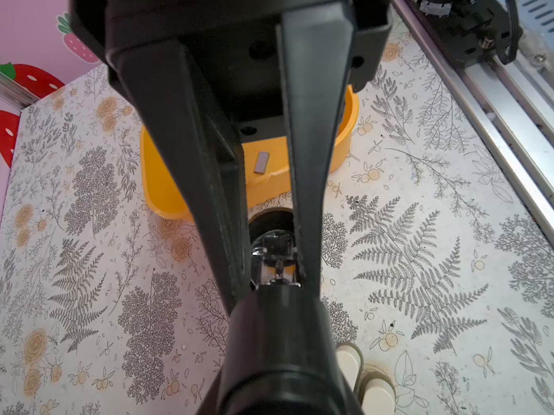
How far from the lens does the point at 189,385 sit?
0.28m

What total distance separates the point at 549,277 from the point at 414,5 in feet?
1.05

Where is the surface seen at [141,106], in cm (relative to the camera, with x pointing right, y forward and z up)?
(-3.8, 7.7, 2.6)

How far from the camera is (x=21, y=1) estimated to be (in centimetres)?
48.8

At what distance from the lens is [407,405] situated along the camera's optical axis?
0.22m

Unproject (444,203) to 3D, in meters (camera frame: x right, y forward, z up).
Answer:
(0.166, 0.261, 0.004)

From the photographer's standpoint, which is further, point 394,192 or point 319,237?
point 394,192

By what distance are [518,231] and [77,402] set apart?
1.636 feet

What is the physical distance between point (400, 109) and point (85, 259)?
0.46 metres

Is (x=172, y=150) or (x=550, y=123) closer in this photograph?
(x=172, y=150)

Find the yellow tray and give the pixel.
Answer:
[162,186]

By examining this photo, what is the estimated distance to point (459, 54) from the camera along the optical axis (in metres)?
0.30

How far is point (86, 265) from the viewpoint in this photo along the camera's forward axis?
0.38 metres

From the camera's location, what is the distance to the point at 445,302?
23.4cm

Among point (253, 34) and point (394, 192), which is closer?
point (253, 34)

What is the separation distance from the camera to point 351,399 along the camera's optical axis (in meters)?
0.07

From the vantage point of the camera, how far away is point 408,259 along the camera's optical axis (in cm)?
25.5

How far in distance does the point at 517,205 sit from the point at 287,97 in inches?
10.91
